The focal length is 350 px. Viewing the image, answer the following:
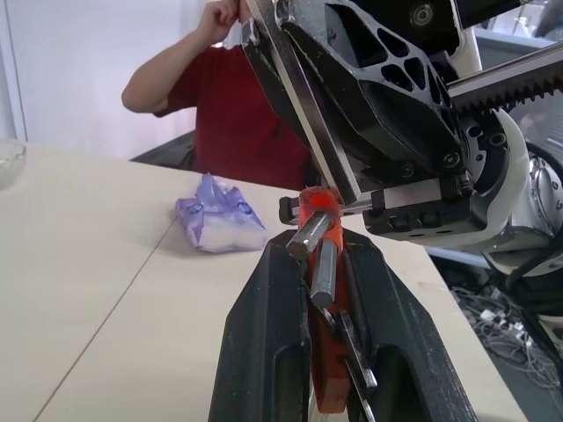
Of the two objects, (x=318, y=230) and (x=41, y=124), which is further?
(x=41, y=124)

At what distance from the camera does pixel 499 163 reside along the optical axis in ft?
0.383

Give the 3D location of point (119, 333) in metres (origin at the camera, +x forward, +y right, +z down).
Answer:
(0.307, -0.145, 0.108)

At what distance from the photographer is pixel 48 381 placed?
0.258 meters

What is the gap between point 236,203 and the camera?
1.500ft

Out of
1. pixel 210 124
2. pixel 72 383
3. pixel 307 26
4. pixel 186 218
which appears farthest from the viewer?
pixel 210 124

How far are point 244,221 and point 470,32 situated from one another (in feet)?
1.109

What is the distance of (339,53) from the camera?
73mm

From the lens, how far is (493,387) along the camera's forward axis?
13.08 inches

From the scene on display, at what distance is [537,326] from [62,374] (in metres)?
0.355

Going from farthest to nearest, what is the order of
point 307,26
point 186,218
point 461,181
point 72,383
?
point 186,218 → point 72,383 → point 461,181 → point 307,26

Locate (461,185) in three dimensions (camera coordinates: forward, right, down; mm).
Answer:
(107, 56, -9)

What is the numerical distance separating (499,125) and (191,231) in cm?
36.5

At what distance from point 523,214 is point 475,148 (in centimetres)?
10.8

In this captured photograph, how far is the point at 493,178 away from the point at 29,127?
107.1 centimetres

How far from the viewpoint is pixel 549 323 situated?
23.3 cm

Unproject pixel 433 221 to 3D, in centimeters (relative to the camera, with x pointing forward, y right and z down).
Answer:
(11.2, 4.9, 0.3)

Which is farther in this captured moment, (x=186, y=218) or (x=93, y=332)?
(x=186, y=218)

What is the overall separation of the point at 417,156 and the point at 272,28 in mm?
51

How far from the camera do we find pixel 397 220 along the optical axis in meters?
0.118

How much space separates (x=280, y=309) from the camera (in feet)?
0.208

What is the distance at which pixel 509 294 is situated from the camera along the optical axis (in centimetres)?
24.1

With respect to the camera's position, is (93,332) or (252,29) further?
(93,332)
